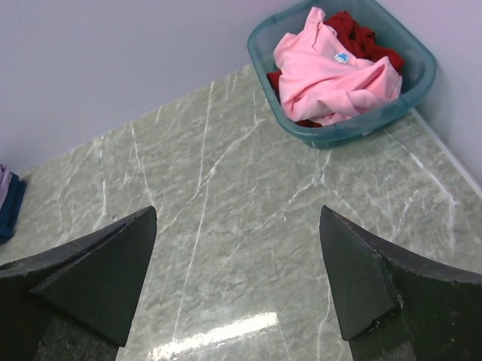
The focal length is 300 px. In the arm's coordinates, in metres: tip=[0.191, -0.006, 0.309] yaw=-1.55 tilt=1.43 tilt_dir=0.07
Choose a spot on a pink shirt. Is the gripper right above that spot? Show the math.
Pink shirt: at (331, 71)
Where the gripper would land: (327, 305)
Error right in the picture ≈ 0.066 m
Error up in the picture ≈ 0.370 m
Picture right, in the arm's axes = (cos(yaw), sin(yaw)) = (cos(-1.55), sin(-1.55)) = (0.021, -1.000)
Picture up, in the arm's axes = (-sin(yaw), cos(yaw)) = (1.000, 0.021)
Move = error right × picture right + error up × picture up = 0.066 × (0.021, -1.000) + 0.370 × (1.000, 0.021) = (0.371, -0.058) m
New position = tip + move = (0.191, -0.006) + (0.371, -0.058) = (0.562, -0.064) m
Distance to move = √(0.371² + (-0.058)²) = 0.376 m
Lined up (within 0.02 m)? 0.376 ≥ 0.02, so no
